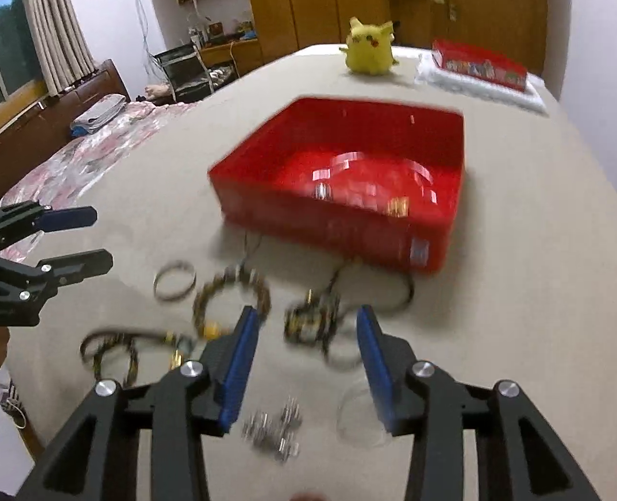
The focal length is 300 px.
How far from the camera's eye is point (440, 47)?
57.4 cm

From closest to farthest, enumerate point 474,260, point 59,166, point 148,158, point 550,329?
point 550,329
point 474,260
point 148,158
point 59,166

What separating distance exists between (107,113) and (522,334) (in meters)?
2.53

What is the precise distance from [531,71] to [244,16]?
9.363 ft

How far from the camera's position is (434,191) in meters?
0.32

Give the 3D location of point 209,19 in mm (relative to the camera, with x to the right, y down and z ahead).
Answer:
(-1102, -2560, 2402)

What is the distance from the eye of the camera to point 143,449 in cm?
16.6

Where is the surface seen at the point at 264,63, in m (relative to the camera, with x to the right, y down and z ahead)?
(-0.383, -1.614, 2.165)

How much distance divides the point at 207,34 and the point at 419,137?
3351mm

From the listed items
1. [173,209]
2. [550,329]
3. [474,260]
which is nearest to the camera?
[550,329]

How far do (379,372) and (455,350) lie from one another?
156 mm

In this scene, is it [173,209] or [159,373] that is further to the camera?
[173,209]

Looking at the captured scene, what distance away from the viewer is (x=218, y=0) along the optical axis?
86.47 inches

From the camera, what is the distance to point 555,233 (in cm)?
25.2

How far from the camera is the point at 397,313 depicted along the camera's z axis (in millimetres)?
228

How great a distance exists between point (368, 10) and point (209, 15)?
1.98 meters

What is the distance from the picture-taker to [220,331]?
232 millimetres

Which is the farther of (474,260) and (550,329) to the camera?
(474,260)

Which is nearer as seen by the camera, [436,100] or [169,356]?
[169,356]

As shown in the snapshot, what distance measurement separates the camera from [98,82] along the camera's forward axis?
1.78 m

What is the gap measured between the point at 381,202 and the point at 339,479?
274mm

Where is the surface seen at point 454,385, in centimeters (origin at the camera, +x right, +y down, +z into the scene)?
(3.8, 3.6, 6.5)

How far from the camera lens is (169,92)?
2.19m
